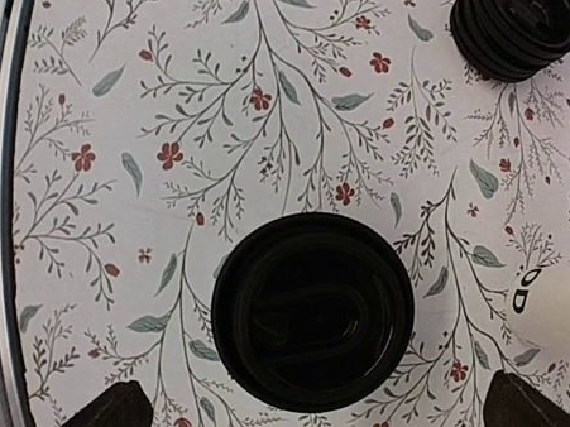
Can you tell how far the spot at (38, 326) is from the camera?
26.6 cm
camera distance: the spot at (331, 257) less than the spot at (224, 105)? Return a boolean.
True
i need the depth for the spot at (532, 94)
32.1 cm
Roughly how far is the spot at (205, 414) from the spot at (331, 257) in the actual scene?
17.8 cm
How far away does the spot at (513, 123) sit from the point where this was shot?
31.6 cm
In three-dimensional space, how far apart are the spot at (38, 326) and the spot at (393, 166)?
28.1 cm
